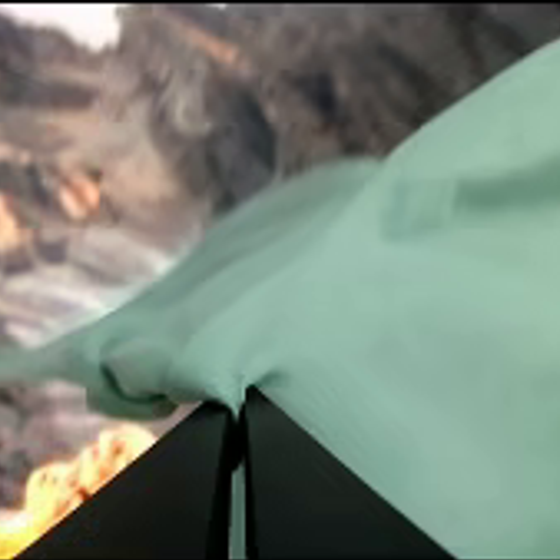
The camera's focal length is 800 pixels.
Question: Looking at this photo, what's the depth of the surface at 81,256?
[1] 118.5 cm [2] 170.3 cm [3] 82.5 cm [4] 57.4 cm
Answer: [4]

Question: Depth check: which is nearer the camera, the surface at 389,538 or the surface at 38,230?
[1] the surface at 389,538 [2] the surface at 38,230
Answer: [1]

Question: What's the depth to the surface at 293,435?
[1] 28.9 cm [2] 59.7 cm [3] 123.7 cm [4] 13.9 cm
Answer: [4]

